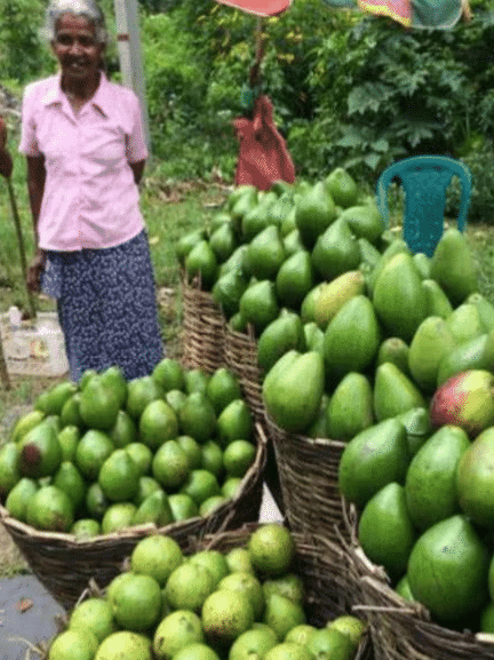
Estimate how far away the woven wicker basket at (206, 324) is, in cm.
315.6
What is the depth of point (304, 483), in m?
2.068
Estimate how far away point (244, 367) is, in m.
2.738
